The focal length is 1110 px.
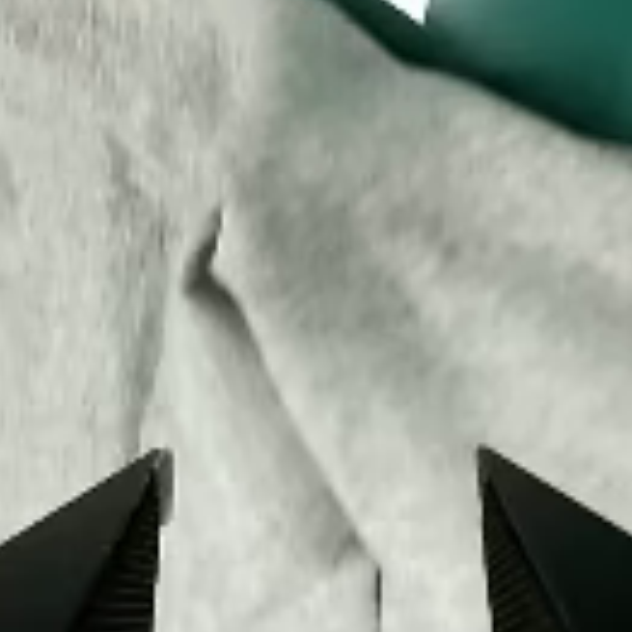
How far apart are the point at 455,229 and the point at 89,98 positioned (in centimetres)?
11.8

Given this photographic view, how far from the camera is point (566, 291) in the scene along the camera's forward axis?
0.901 ft

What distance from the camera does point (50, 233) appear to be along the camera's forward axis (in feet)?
1.113

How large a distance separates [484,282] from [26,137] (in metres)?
0.149

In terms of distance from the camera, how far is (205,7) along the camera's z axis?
300 millimetres

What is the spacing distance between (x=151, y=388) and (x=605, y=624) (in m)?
0.242

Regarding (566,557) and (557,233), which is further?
(557,233)

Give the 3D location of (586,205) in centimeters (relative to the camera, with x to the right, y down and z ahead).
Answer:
(6.5, -2.7, 27.1)

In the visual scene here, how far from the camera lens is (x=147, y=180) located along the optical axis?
322mm

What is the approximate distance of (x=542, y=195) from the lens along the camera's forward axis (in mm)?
273

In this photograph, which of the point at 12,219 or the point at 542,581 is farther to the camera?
the point at 12,219

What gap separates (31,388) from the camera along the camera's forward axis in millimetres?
357

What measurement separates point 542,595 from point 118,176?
0.737ft

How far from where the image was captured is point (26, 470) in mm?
367

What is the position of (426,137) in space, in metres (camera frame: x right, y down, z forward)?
(0.028, -0.044, 0.276)

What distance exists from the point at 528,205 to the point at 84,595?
7.04 inches

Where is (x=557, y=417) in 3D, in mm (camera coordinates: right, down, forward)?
(60, 25, 280)

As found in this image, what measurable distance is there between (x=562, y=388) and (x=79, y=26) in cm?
16.9

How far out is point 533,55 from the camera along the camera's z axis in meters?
0.279

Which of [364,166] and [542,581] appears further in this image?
[364,166]

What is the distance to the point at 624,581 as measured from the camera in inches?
4.74
